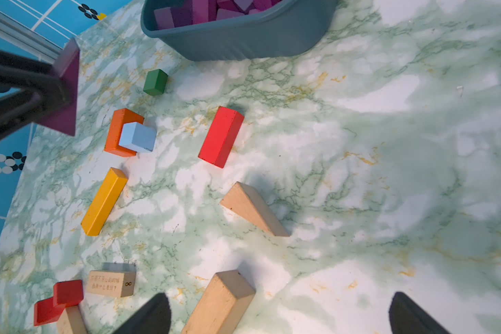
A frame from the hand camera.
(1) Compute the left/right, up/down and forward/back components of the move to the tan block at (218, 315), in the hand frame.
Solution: left: 4.4 centimeters, down: 8.3 centimeters and forward: 5.1 centimeters
